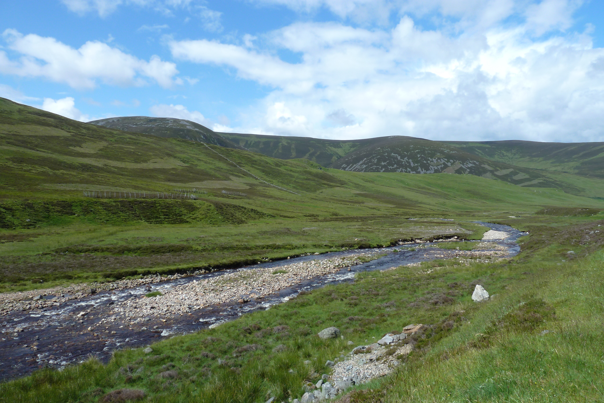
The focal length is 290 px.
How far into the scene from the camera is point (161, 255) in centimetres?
4581

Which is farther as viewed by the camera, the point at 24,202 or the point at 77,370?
the point at 24,202

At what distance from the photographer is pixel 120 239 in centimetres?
5172

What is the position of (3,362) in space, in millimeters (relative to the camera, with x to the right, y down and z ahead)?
(-16799, 9064, 16328)

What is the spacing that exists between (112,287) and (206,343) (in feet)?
67.4

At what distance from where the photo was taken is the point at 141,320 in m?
22.5

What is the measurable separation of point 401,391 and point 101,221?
71.9 meters

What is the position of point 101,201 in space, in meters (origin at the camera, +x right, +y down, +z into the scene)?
(-48.67, 0.04, 70.38)

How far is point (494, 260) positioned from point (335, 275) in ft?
72.7

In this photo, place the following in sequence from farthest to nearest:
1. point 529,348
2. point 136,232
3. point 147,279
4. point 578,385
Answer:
point 136,232 → point 147,279 → point 529,348 → point 578,385

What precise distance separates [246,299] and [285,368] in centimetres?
1408

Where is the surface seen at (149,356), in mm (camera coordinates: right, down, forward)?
(-8309, 8453, 15820)

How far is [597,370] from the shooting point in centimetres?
617

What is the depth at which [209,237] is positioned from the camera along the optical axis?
5784cm

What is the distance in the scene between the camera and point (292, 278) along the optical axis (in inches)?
1377

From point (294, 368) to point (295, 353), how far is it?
149 centimetres

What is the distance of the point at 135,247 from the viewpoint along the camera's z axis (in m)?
48.2

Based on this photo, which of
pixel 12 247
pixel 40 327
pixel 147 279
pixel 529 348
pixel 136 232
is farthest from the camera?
pixel 136 232

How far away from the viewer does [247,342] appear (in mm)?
17734

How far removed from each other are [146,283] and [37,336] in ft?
44.1

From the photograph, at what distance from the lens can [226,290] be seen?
100.0 ft

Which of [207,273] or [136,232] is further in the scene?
[136,232]

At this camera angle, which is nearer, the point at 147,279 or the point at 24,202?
the point at 147,279
